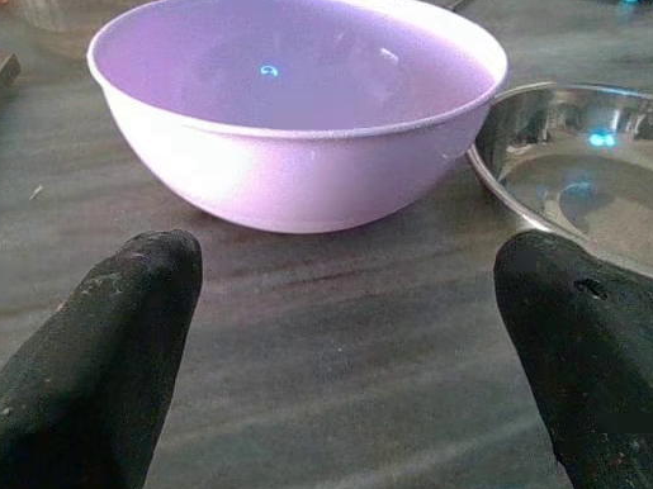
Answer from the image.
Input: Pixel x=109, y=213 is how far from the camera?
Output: About 19.8 cm
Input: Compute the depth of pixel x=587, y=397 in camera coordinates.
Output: About 7.1 cm
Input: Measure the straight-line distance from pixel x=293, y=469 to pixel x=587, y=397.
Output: About 7.9 cm
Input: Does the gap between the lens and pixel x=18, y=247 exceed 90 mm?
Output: Yep
